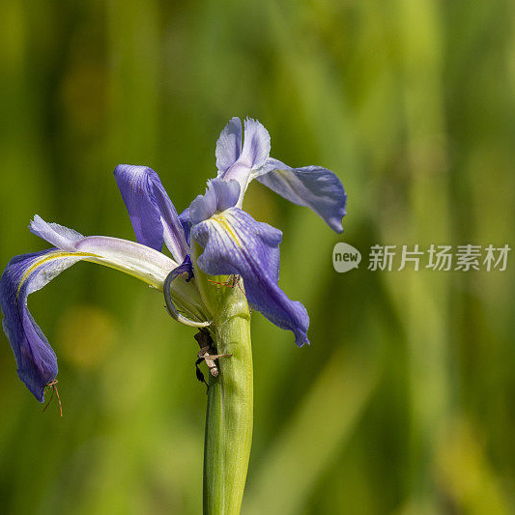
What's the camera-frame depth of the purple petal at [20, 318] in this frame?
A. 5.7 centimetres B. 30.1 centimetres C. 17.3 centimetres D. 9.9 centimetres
B.
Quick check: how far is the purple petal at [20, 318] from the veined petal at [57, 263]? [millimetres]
19 millimetres.
